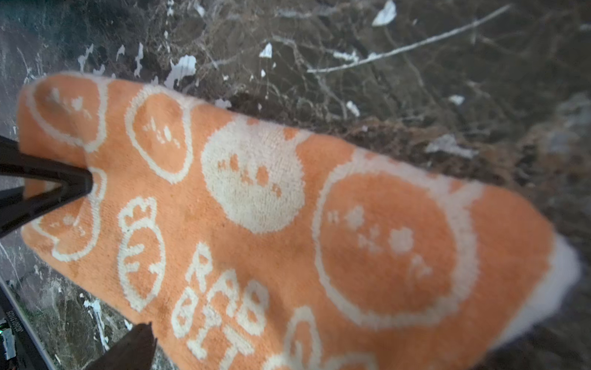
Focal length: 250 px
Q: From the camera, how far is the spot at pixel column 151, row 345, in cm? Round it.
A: 9 cm.
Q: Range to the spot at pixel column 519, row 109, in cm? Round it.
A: 8 cm.
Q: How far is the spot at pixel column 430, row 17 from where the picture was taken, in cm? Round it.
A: 9 cm.
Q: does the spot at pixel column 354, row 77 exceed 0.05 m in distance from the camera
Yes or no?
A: Yes.
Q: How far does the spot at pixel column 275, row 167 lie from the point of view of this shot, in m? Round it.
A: 0.10 m.
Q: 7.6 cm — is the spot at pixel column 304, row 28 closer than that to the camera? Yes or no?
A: No.
